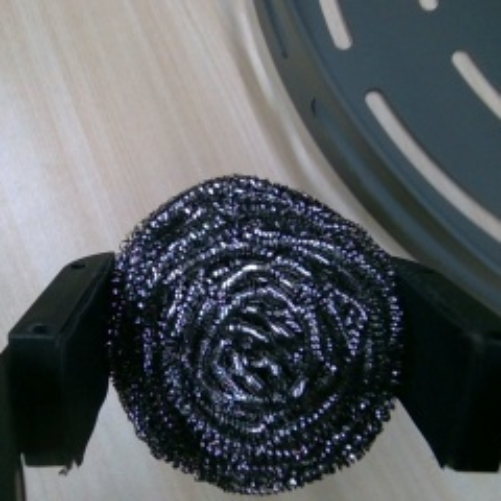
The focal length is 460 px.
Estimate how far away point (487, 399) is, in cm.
6.4
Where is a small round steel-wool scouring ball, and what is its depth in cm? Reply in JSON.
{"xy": [257, 347], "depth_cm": 6.6}
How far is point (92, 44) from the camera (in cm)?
19.6
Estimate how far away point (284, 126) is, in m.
0.190
